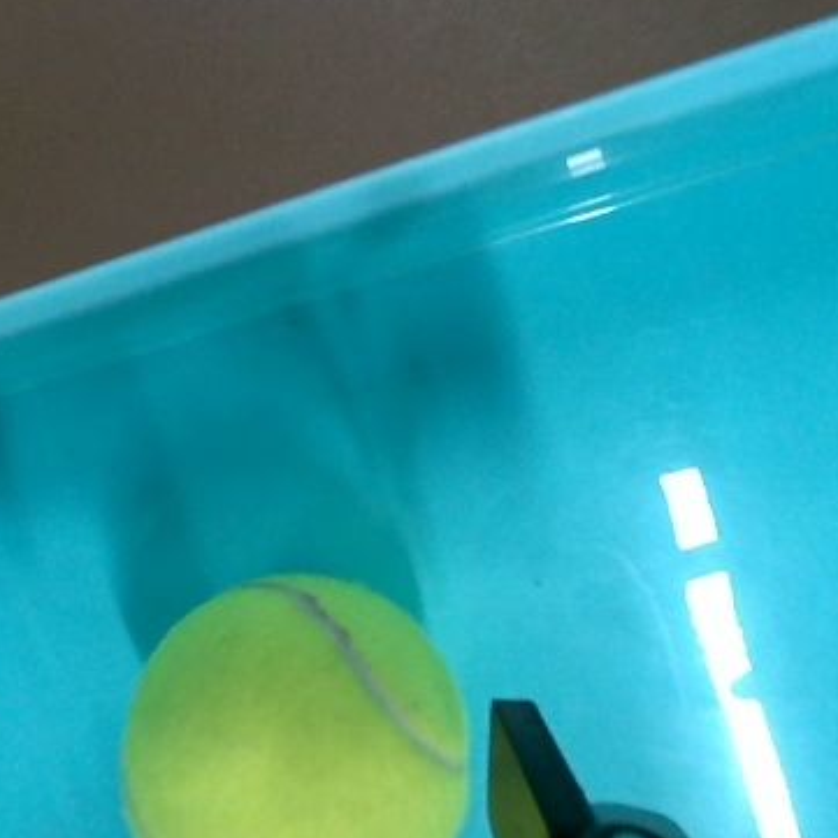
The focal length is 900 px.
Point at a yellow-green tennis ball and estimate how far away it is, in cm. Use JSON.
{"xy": [293, 750], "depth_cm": 13.7}
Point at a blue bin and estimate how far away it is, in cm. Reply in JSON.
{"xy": [651, 379], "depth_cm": 17.6}
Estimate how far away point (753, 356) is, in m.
0.173
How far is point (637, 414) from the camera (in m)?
0.178
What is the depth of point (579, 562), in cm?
18.5
